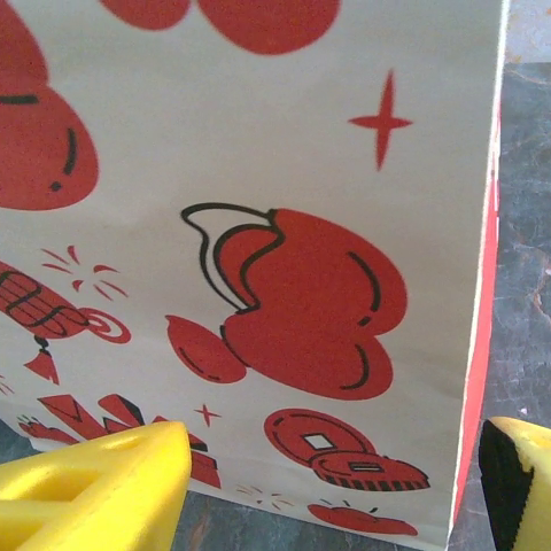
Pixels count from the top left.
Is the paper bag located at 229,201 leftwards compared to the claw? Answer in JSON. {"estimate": true}
